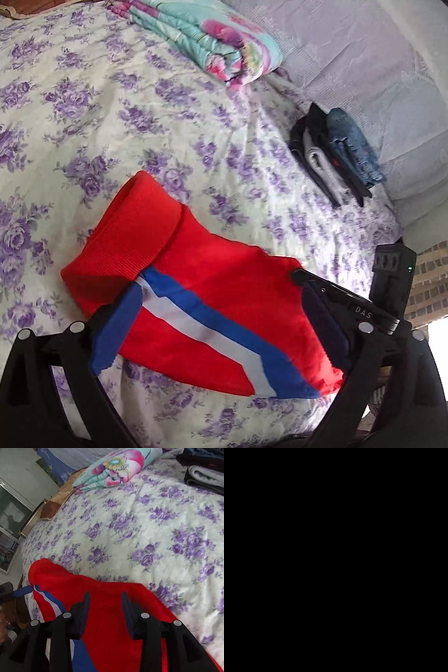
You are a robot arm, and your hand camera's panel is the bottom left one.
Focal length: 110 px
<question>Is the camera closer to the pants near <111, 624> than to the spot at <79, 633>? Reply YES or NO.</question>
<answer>NO</answer>
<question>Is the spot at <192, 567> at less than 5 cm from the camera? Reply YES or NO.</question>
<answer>NO</answer>
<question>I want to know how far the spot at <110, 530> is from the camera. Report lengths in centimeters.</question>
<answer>Roughly 25 cm.</answer>
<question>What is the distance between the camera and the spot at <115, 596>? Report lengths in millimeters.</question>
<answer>The depth is 150 mm.</answer>
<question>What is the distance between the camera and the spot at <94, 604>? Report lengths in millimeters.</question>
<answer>That's 156 mm.</answer>
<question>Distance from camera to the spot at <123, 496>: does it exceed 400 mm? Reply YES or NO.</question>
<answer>NO</answer>
